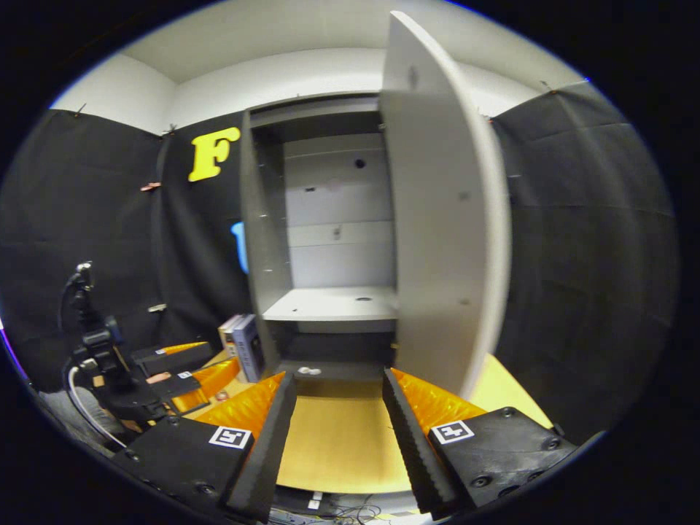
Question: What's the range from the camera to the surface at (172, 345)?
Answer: 85.1cm

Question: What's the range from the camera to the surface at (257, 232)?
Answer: 54.2cm

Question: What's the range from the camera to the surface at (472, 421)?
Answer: 6.3cm

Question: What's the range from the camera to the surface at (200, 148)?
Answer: 80.7cm

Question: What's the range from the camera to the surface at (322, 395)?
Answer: 58.7cm

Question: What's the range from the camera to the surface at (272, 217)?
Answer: 63.4cm

